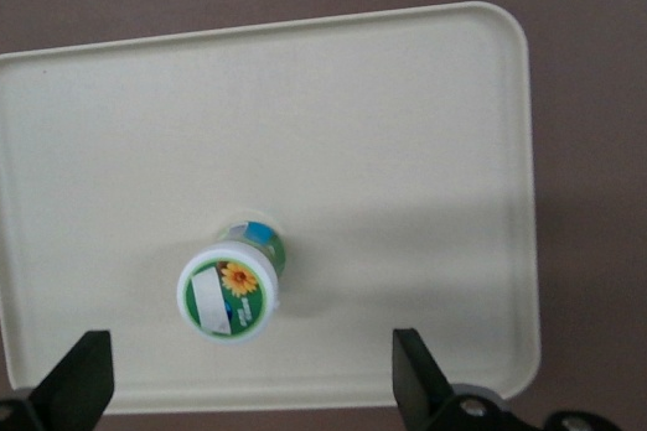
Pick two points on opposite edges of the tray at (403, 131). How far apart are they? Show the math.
Real span ≈ 27.6 cm
Edges: (244, 27), (269, 409)
Span in the image = √((269 - 244)² + (409 - 27)²) = 383 px
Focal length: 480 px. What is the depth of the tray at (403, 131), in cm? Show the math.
Distance from the camera = focal length · real span / span in the image = 480 · 27.6 / 383 = 34.6 cm
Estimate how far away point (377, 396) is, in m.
0.341
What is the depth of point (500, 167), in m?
0.318
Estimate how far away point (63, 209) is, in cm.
35.0
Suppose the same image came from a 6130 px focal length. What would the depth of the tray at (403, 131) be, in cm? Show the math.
Distance from the camera = focal length · real span / span in the image = 6130 · 27.6 / 383 = 441.7 cm
